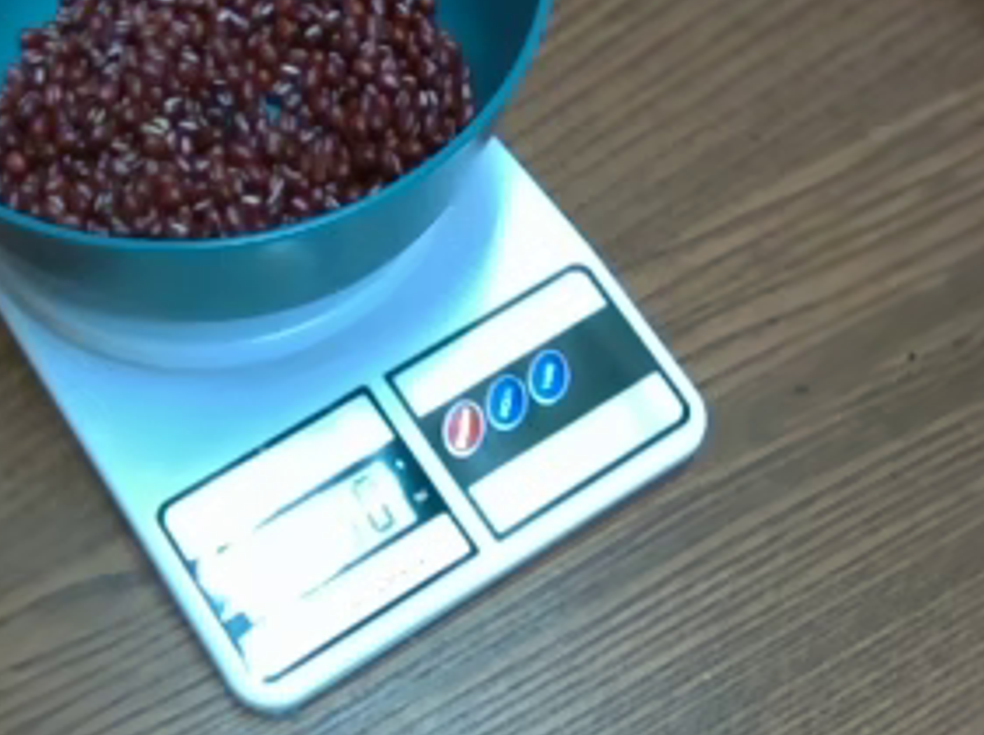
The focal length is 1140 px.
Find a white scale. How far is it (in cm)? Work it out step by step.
Location: (355, 449)
Opposite edges: (105, 481), (552, 205)
Apparent size = sqrt((552 - 105)^2 + (481 - 205)^2) = 525 px
Real size ≈ 15.1 cm
Depth = focal length * real size / apparent size = 1140 * 15.1 / 525 = 32.8 cm
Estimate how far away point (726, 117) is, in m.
0.369
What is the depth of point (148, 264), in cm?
24.2
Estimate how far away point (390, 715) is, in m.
0.303
